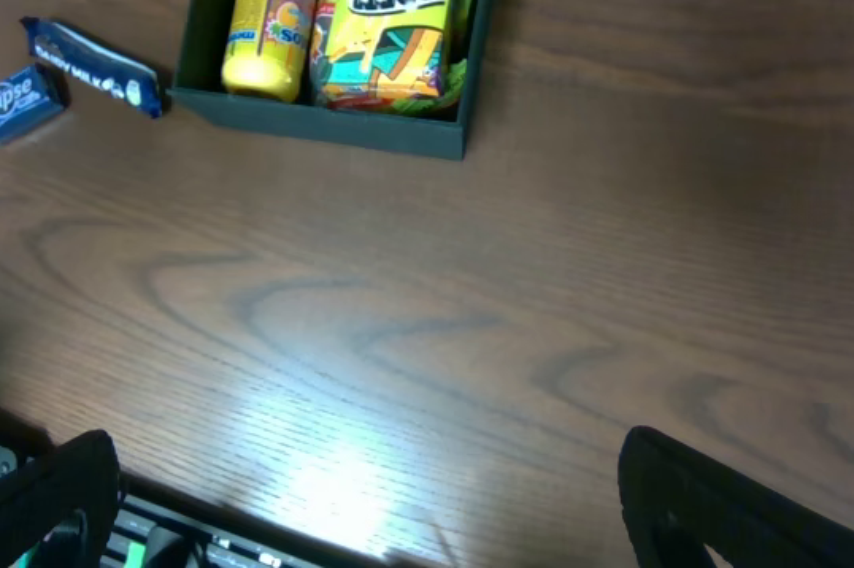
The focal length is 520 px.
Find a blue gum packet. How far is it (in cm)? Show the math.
Location: (113, 73)
Edges: (84, 80), (101, 46)
Size in pixels = √((101 - 84)² + (80 - 46)²) = 38 px
Physical size ≈ 3.2 cm
Depth = focal length · physical size / size in pixels = 520 · 3.2 / 38 = 43.8 cm
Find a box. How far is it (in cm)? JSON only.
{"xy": [423, 137], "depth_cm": 34.7}
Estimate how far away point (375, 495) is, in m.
0.39
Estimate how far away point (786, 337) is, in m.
0.34
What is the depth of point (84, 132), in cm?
44.6
